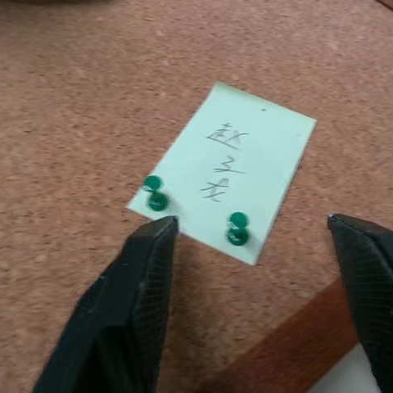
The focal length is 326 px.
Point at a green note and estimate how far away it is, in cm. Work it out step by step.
Position in the image: (231, 168)
Opposite edges: (174, 142), (286, 194)
Span in the image = sqrt((286 - 174)^2 + (194 - 142)^2) = 123 px
Actual span ≈ 5.1 cm
Depth = focal length * actual span / span in the image = 326 * 5.1 / 123 = 13.5 cm
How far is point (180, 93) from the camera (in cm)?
15.2
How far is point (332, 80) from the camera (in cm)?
16.5
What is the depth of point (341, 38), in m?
0.186
